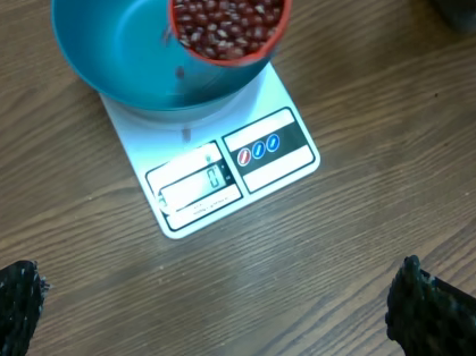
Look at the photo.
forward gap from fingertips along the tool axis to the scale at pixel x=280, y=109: 24.4 centimeters
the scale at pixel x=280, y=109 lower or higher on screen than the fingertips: higher
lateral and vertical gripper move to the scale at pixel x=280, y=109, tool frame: right: 5.2 centimeters; down: 3.8 centimeters
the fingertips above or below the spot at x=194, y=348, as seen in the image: above
